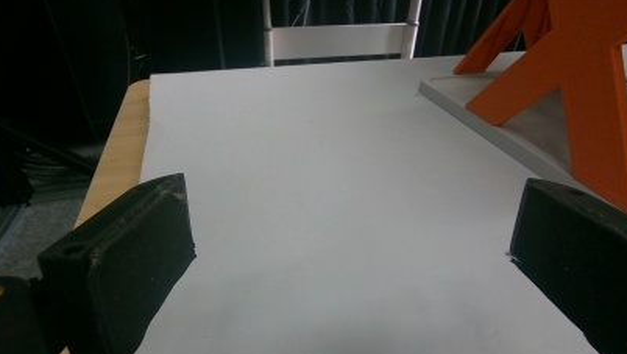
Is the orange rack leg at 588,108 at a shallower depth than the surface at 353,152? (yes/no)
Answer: Yes
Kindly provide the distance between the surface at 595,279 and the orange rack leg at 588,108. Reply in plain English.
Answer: Around 17cm, point to point.
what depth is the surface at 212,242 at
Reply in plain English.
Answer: Looks like 18cm.
